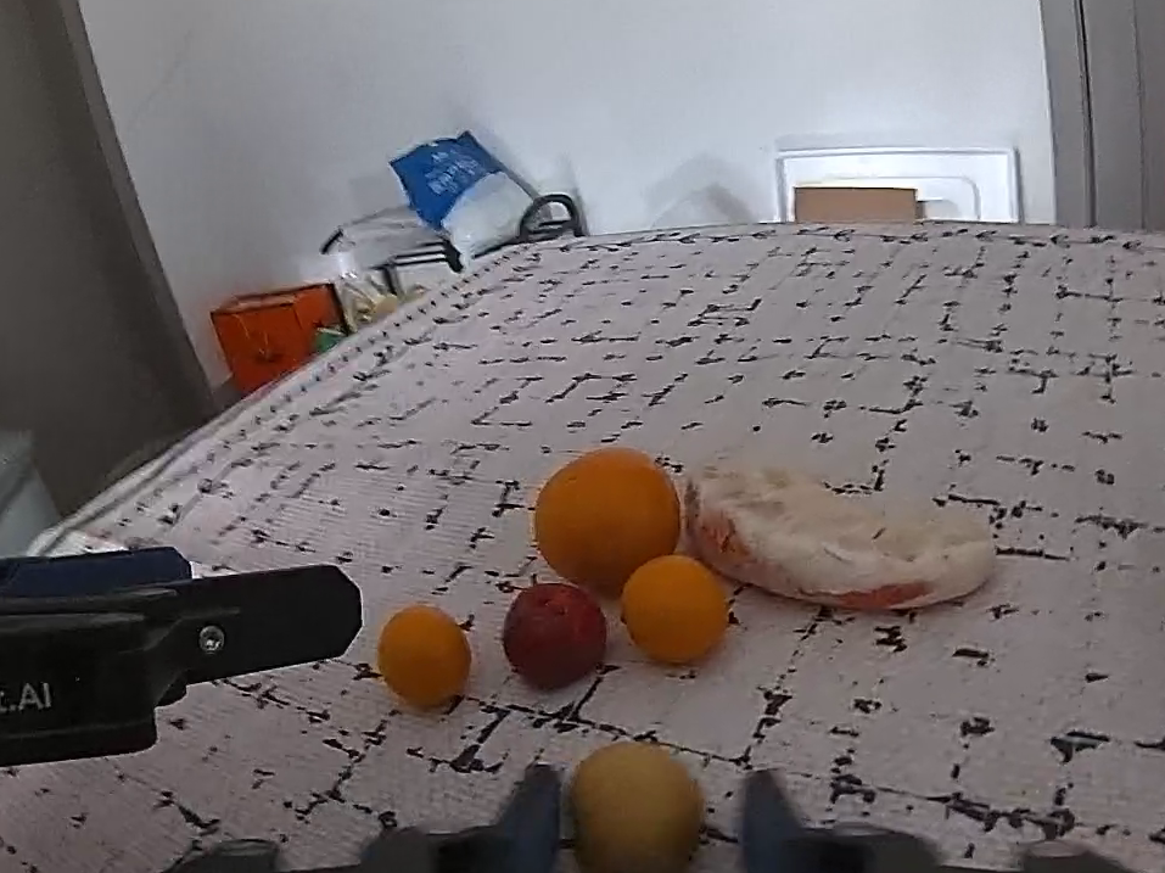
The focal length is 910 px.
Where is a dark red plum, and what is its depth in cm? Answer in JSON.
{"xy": [554, 633], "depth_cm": 20.8}
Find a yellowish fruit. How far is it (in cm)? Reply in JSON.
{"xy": [636, 816], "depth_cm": 14.6}
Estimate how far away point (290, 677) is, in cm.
23.7
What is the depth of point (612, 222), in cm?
187.9
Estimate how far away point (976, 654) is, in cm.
19.4
